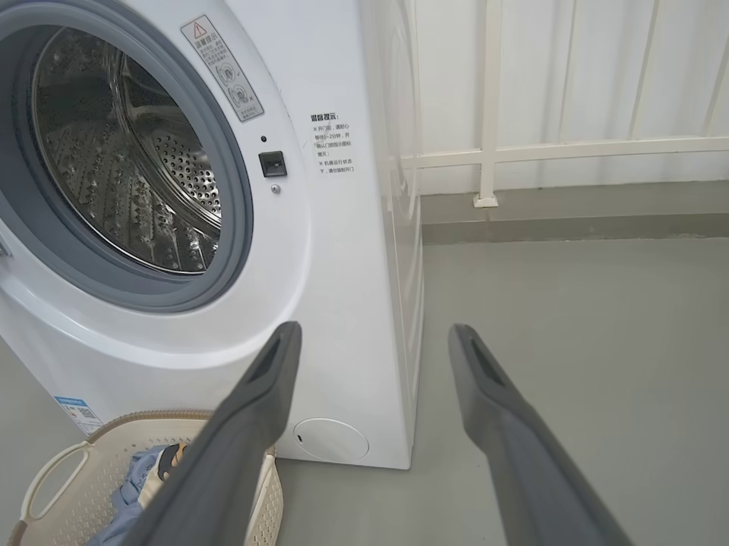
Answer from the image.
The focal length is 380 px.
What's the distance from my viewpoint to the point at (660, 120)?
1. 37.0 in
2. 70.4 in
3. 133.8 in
1
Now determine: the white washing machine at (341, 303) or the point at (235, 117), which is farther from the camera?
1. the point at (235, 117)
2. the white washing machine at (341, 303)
2
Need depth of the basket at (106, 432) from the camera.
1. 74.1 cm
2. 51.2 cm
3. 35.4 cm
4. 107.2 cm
2
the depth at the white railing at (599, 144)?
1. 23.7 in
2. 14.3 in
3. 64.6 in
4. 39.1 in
4
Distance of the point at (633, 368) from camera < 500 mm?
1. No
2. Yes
1
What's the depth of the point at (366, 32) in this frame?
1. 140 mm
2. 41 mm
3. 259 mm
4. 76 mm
3
